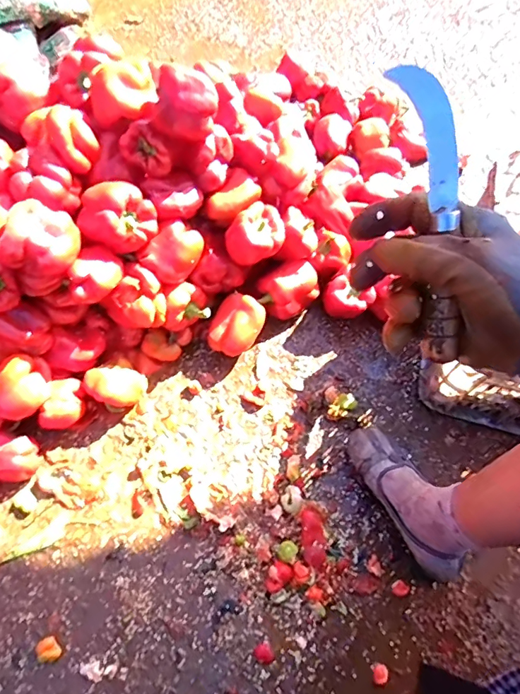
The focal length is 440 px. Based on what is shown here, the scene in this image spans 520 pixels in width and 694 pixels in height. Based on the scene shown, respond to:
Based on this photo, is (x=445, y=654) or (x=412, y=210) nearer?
(x=412, y=210)

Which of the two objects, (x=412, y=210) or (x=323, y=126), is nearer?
(x=412, y=210)

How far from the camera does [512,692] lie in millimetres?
380

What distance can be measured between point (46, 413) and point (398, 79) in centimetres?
67.7

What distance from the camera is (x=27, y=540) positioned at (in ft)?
2.247

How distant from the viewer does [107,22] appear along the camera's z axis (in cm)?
143.7

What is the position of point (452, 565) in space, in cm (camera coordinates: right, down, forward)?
(26.5, 30.2, 61.0)

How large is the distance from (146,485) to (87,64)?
68.8 centimetres

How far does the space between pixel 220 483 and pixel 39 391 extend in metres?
0.320

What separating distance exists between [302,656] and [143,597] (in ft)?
0.798

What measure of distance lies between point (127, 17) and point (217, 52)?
37.9 centimetres

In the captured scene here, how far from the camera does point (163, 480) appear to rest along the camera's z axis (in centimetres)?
72.6

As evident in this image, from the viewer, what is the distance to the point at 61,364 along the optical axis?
2.443 feet

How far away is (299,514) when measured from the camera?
0.699 meters

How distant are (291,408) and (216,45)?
3.980 ft

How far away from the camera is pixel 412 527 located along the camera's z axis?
62.7cm

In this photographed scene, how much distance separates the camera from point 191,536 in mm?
690

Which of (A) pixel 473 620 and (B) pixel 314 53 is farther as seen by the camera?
(B) pixel 314 53

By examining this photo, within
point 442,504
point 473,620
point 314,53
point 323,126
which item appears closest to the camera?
point 442,504

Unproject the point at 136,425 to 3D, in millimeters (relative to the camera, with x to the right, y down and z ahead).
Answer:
(-216, 136, 772)

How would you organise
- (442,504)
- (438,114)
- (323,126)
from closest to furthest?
(438,114)
(442,504)
(323,126)

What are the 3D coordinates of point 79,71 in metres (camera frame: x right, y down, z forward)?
(-0.291, -0.446, 0.715)

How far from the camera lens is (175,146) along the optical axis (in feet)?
2.292
